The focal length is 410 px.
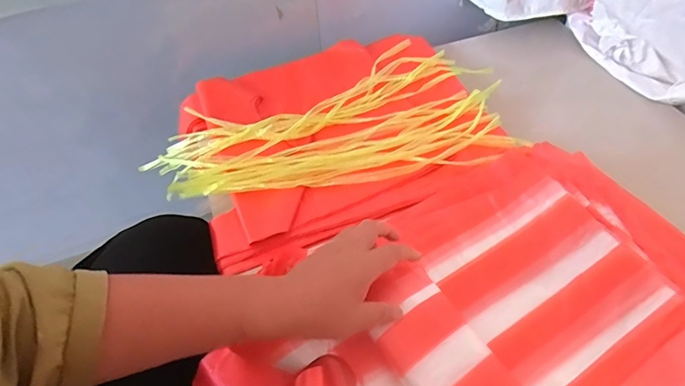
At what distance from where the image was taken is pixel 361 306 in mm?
399

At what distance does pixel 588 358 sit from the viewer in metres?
0.420

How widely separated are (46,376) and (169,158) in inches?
15.68

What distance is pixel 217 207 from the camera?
603 millimetres

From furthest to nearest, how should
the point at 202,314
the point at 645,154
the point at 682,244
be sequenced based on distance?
the point at 645,154 > the point at 682,244 > the point at 202,314

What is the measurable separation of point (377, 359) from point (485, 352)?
107 mm

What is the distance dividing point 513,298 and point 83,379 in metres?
0.414

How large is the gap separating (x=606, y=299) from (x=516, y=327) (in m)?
0.101

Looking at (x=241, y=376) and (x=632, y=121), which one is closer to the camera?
(x=241, y=376)

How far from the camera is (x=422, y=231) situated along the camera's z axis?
527mm

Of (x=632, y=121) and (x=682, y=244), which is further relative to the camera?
(x=632, y=121)

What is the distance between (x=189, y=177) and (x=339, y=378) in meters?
0.336

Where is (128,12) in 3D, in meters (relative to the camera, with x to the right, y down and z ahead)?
(-0.377, -0.318, 0.731)

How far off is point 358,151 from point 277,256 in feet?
0.650

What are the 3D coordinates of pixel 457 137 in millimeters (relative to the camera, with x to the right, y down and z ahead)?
(177, -85, 627)

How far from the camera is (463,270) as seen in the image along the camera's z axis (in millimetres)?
483

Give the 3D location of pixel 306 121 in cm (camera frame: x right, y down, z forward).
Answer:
(-5.7, -11.2, 65.0)

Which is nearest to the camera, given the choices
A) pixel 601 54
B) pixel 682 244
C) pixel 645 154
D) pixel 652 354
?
pixel 652 354

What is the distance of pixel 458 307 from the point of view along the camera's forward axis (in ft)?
1.520

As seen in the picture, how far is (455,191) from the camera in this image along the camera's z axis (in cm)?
57.5

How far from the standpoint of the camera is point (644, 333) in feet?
1.369

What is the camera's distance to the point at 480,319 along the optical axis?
0.451 meters
